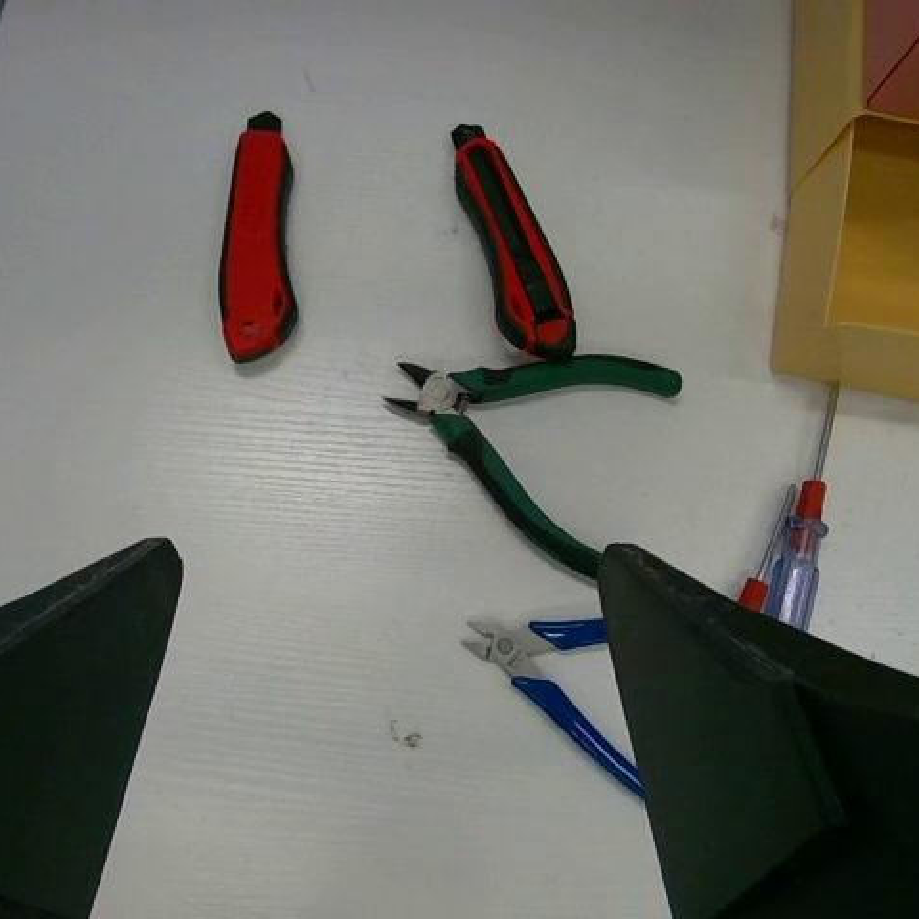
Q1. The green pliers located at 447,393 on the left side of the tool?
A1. no

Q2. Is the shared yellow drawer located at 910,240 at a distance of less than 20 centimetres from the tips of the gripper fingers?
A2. no

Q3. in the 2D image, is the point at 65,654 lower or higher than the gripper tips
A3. lower

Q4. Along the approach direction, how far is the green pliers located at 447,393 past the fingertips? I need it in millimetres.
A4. approx. 194 millimetres

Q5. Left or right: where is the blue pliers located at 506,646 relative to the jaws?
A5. right

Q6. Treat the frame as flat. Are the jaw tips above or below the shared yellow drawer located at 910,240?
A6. below

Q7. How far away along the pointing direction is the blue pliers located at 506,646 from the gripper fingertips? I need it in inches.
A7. approx. 3.2 inches

